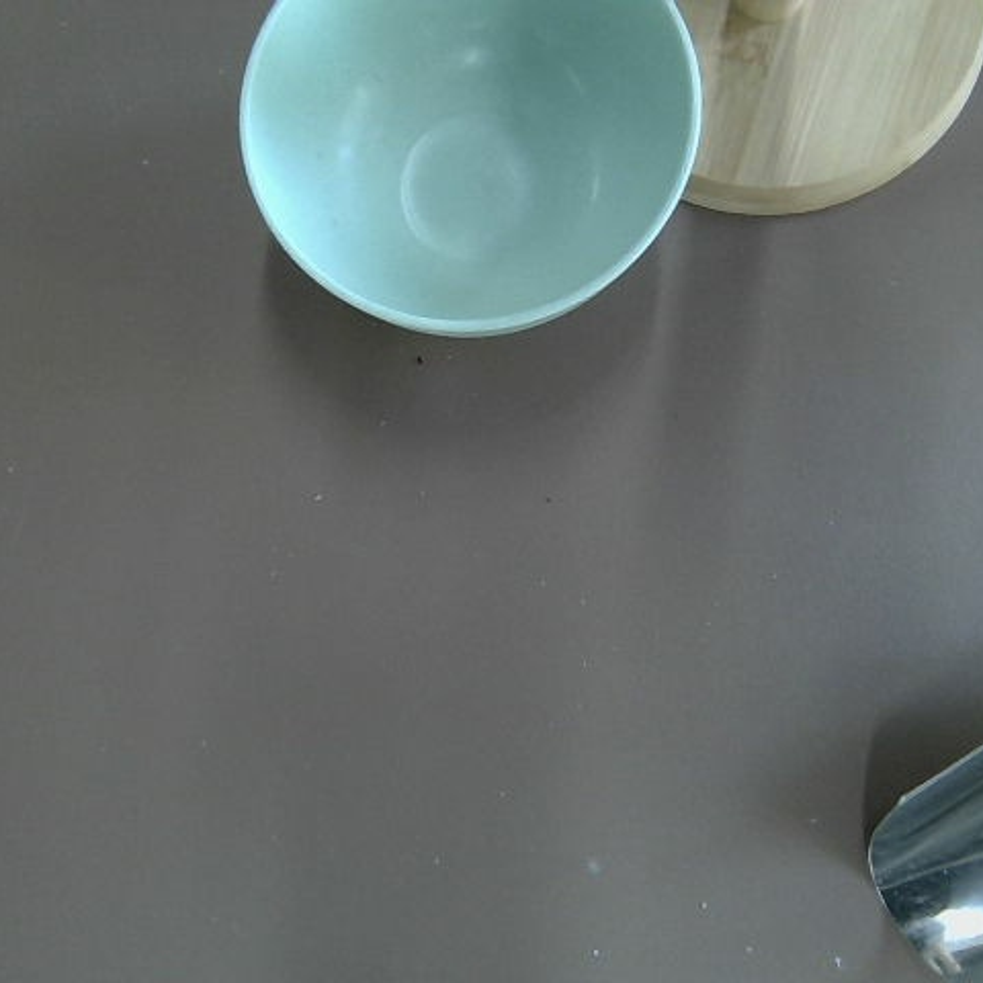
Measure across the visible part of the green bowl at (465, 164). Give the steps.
Real span ≈ 12.9 cm
Opposite edges: (246, 167), (691, 167)
Span in pixels = 691 - 246 = 445 px
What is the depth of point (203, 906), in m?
0.31
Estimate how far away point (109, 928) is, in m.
0.31
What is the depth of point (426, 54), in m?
0.32
